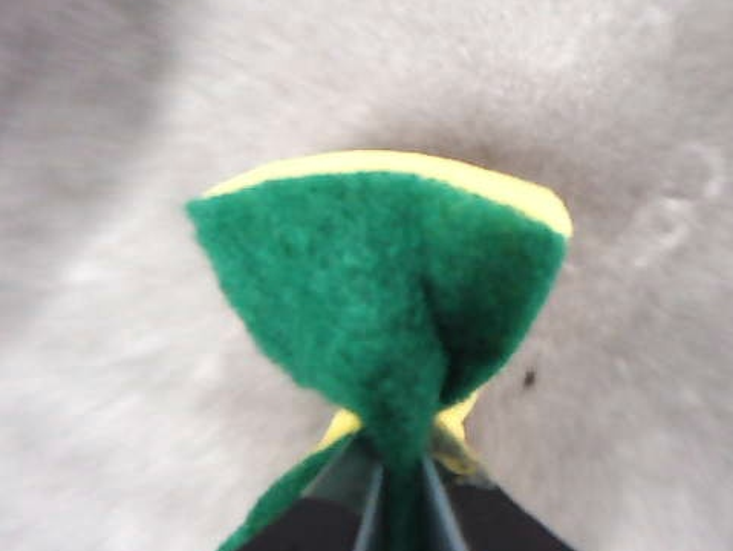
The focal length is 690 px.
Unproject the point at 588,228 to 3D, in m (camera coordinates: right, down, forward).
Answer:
(0.048, -0.010, 0.148)

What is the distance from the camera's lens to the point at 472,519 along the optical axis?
90 mm

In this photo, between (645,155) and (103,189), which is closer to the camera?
(645,155)

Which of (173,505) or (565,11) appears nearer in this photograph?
(565,11)

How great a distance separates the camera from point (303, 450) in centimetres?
16.3

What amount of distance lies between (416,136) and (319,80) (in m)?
0.03

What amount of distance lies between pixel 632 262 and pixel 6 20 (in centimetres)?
15.5

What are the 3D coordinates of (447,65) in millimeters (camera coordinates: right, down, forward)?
(18, -46, 152)

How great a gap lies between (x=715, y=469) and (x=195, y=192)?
133mm

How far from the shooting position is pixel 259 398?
6.48 inches

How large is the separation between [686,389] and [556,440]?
0.03 metres

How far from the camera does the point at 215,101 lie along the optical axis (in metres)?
0.16

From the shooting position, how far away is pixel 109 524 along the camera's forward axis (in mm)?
173

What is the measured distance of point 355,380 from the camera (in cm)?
11.5

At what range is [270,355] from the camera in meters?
0.13

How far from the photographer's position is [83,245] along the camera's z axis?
0.17m

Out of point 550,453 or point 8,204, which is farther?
point 8,204

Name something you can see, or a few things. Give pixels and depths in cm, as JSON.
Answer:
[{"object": "cloth", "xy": [383, 283], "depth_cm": 11.9}]
